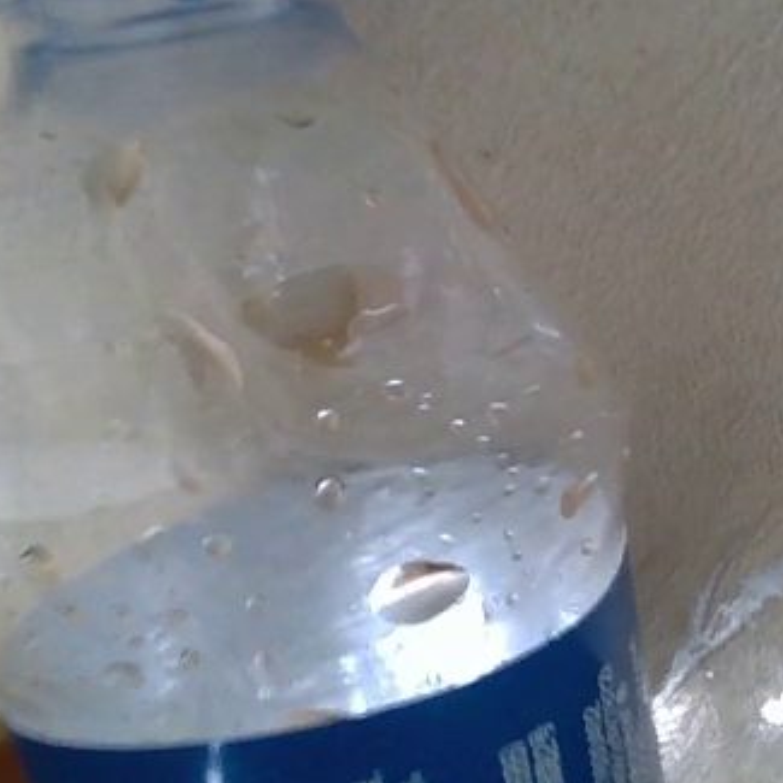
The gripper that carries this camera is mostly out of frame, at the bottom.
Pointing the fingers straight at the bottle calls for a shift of 0.011 metres to the left and 0.037 metres up.
